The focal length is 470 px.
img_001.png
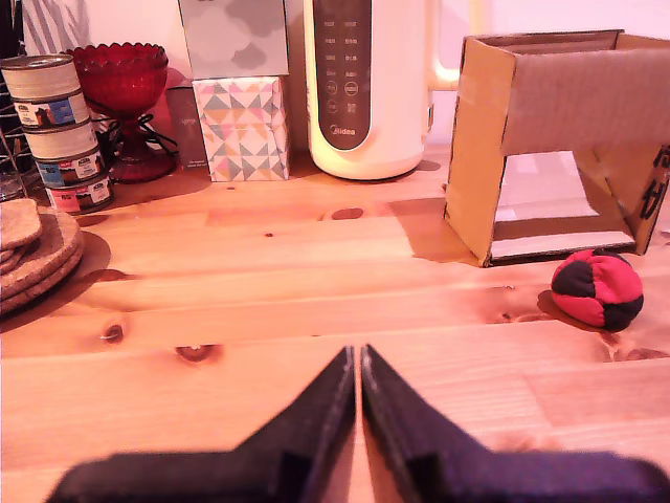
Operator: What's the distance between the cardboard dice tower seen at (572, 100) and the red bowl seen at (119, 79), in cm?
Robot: Roughly 46.4 cm.
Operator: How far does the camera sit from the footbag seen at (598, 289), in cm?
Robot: About 33.7 cm from the camera.
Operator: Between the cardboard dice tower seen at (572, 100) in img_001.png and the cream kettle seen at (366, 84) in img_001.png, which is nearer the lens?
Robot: Closer: the cardboard dice tower
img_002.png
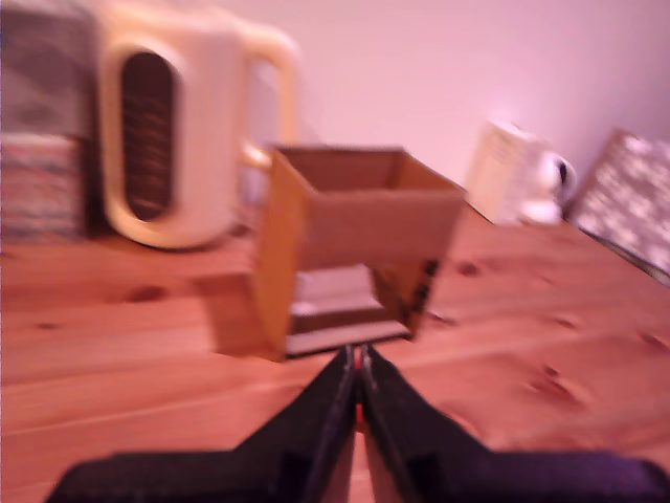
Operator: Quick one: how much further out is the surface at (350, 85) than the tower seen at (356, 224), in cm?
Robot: Around 28.9 cm, I think.
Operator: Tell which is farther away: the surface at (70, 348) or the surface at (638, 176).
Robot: Probably the surface at (638, 176).
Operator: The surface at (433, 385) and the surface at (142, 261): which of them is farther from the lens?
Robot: The surface at (142, 261) is more distant.
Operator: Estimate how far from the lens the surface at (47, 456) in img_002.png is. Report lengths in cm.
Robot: Roughly 33.0 cm.
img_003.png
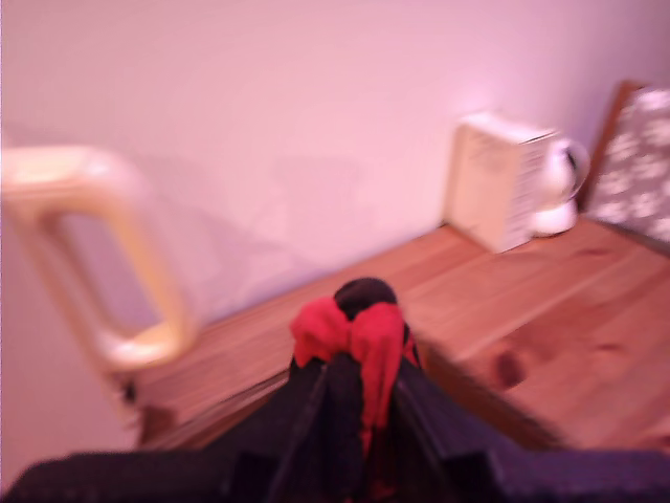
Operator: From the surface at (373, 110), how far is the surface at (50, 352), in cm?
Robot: Approximately 35.1 cm.
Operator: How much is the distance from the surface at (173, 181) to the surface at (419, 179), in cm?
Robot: Estimated: 29.1 cm.
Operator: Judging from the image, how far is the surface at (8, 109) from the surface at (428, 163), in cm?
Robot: About 41.1 cm apart.
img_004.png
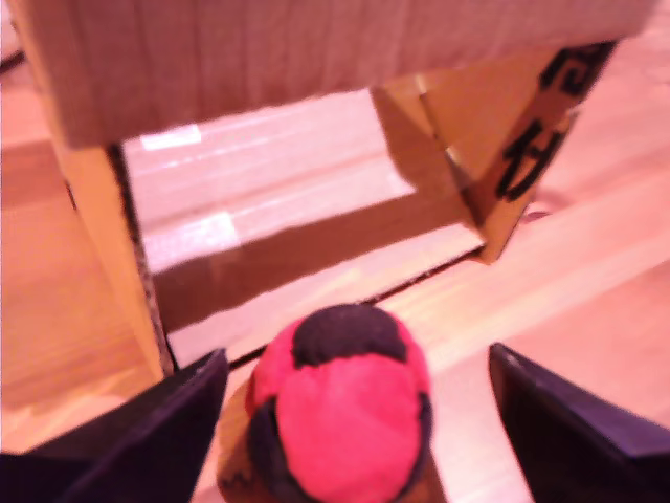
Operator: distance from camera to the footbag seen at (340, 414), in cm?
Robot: 11.1 cm.
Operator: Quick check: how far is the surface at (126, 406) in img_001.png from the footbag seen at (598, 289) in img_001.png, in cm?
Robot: It's about 32.7 cm.
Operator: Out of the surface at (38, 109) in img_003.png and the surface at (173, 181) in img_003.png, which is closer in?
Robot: It looks like the surface at (38, 109) in img_003.png is nearer.
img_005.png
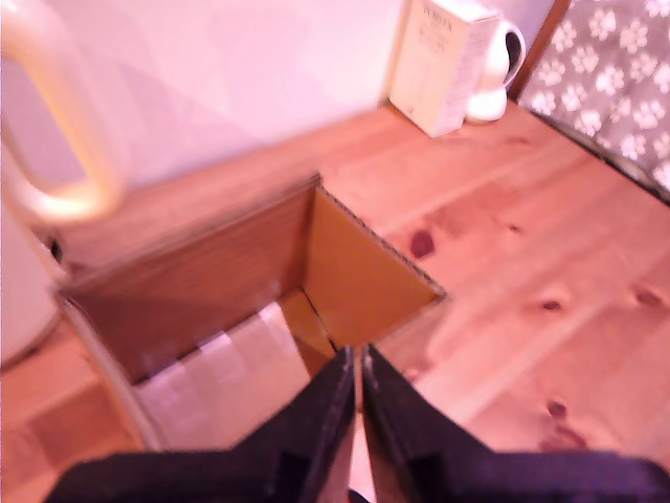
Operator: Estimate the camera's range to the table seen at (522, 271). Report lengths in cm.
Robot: It's roughly 48.0 cm from the lens.
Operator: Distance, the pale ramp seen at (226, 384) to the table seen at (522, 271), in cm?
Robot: Looks like 31.2 cm.
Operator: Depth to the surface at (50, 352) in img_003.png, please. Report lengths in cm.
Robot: Maybe 27.0 cm.
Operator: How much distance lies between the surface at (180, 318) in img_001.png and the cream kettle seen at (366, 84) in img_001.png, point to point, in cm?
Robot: 31.9 cm or so.
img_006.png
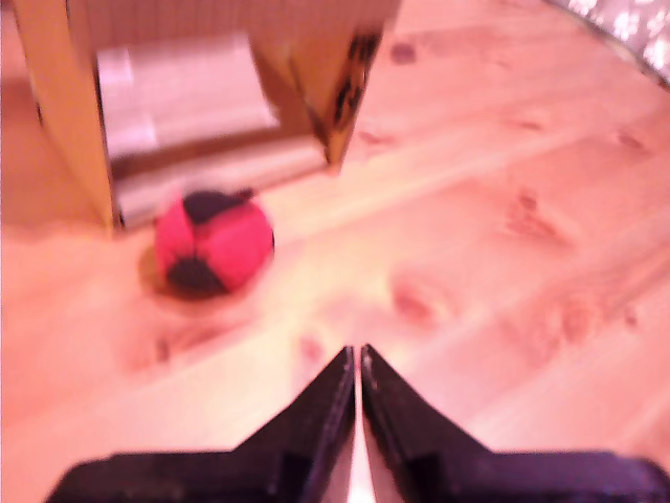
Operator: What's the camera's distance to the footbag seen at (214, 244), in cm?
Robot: It's about 21.3 cm away.
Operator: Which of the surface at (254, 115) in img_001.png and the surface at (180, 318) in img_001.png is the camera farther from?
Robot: It's the surface at (254, 115) in img_001.png.
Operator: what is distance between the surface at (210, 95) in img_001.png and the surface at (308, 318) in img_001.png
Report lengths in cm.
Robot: Close to 33.2 cm.
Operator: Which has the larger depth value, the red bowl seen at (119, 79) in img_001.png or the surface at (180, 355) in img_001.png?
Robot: The red bowl seen at (119, 79) in img_001.png is more distant.
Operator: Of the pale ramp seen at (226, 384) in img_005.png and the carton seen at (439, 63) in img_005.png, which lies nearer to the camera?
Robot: Should be the pale ramp.
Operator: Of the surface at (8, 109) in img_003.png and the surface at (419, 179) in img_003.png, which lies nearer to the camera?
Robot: It's the surface at (8, 109) in img_003.png.
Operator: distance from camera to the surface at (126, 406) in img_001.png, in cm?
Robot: Close to 29.7 cm.
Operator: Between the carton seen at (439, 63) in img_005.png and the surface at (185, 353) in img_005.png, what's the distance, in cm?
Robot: Straight line: 41.7 cm.
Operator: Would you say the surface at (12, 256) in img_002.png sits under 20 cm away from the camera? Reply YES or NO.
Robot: NO
